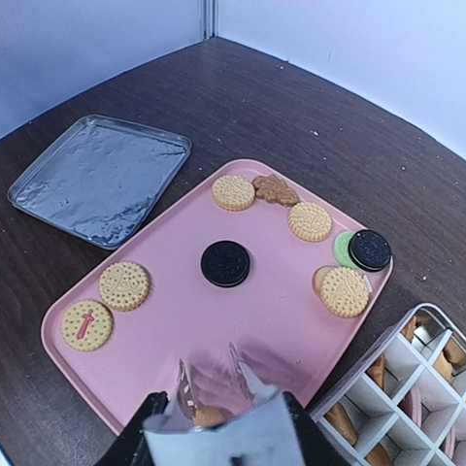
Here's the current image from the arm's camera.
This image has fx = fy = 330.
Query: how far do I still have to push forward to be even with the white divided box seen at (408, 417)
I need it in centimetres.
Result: 5.2
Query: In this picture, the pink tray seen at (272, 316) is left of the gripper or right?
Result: right
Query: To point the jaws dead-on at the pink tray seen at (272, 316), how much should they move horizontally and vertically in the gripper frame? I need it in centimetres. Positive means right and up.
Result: [4.8, -9.6]
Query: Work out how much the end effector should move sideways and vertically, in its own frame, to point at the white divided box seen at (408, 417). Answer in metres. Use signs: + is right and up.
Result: [0.137, -0.110]
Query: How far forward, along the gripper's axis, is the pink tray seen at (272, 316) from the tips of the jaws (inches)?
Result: 6.6
